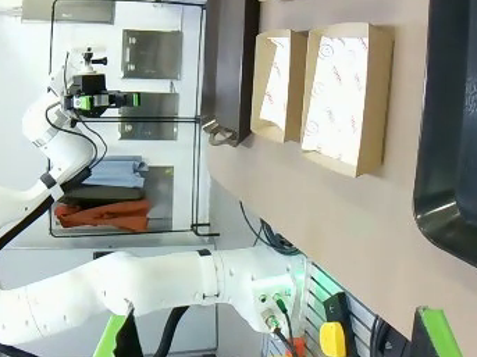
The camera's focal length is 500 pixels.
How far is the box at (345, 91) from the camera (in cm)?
50.0
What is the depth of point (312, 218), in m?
0.611
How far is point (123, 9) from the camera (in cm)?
385.2
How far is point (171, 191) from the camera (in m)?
4.233
